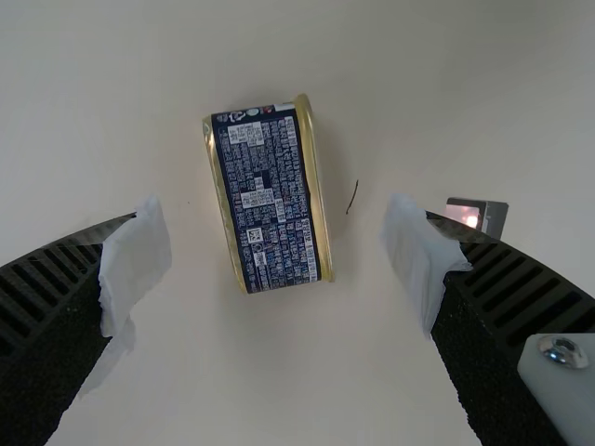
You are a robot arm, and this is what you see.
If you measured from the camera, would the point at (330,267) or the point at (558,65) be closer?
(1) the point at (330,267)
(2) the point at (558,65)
1
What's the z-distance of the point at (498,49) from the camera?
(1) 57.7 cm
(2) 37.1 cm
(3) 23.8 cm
3
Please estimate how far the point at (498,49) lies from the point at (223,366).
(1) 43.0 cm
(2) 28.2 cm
2
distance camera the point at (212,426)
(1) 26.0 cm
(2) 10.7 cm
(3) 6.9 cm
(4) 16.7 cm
1
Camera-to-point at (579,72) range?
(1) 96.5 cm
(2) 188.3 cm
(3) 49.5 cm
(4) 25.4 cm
4
